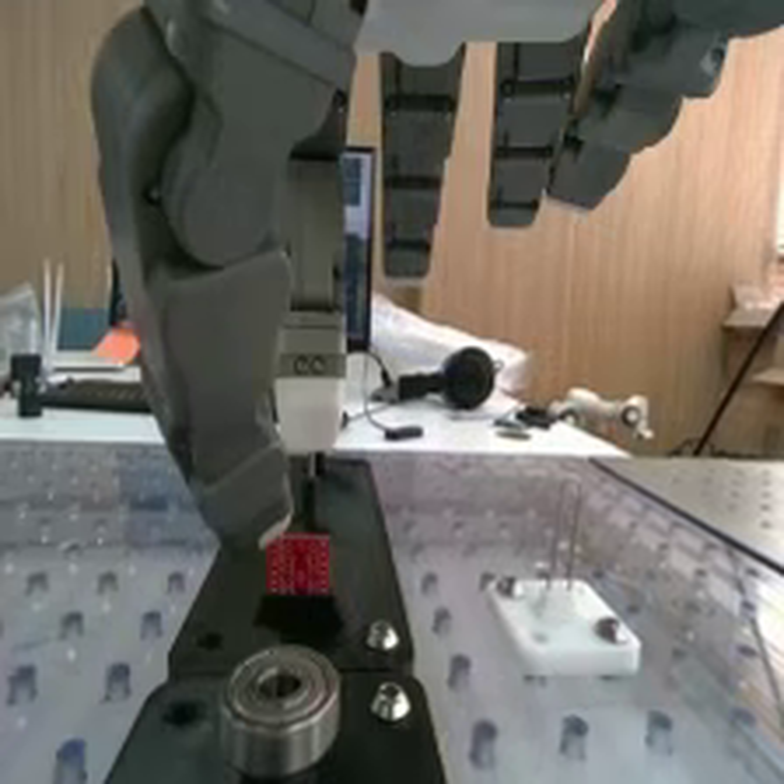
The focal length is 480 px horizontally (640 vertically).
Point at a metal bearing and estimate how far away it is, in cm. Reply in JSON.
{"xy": [281, 705], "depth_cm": 9.1}
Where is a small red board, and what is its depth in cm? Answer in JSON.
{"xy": [299, 565], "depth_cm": 14.6}
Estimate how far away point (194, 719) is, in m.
0.110
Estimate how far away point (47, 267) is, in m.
2.446
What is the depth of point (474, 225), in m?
2.484
